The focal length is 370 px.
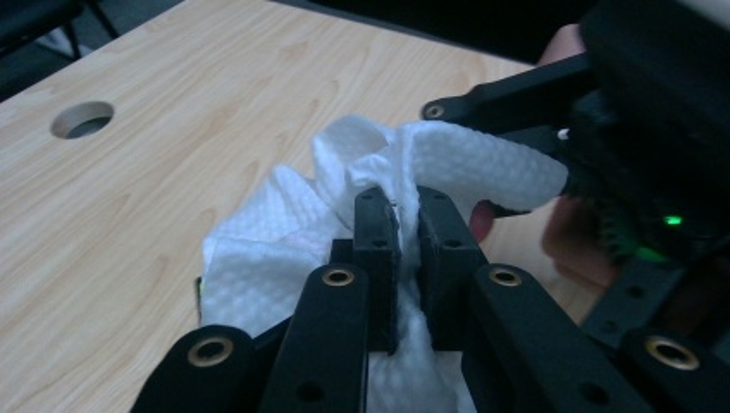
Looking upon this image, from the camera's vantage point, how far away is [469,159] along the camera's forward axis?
0.113m

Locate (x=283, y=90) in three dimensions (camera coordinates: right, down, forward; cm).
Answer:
(-7.2, -10.4, 33.4)

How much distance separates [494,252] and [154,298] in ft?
0.673

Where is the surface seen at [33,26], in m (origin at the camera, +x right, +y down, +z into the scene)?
(-0.721, -0.393, 0.811)

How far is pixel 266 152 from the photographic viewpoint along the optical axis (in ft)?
0.939

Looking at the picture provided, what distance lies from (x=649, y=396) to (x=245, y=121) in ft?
1.009

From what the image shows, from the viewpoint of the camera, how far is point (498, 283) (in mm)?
70

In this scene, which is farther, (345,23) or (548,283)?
(345,23)

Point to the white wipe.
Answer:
(276, 250)

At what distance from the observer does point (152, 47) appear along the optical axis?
382 mm

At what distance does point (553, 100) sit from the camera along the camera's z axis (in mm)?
131

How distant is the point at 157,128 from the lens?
1.003 feet

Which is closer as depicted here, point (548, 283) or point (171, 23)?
point (548, 283)

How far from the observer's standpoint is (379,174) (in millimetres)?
107

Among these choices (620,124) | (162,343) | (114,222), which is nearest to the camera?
(620,124)

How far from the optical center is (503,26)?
0.480 metres

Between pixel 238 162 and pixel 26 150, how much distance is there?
173 millimetres
